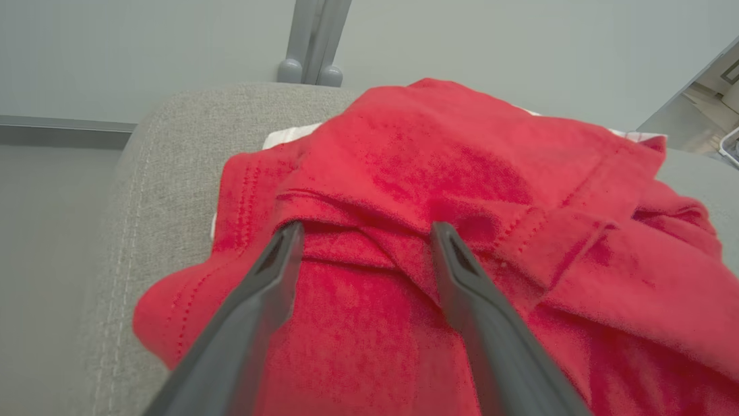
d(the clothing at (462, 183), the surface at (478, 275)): 3.9 cm.
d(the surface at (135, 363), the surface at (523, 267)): 15.5 cm.
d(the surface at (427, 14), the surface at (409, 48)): 5.8 cm.
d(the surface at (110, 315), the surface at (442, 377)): 15.2 cm.
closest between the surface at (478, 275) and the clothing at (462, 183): The surface at (478, 275).
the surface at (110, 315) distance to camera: 14.8 cm.
